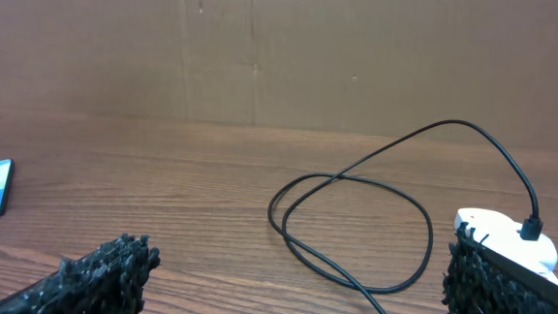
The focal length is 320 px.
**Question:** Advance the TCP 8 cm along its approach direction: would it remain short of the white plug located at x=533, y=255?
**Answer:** Yes.

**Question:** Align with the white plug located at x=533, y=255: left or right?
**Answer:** Right, no doubt.

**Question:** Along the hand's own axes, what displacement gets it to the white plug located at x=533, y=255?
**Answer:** It's 20.2 cm right, 13.5 cm down and 13.5 cm forward.

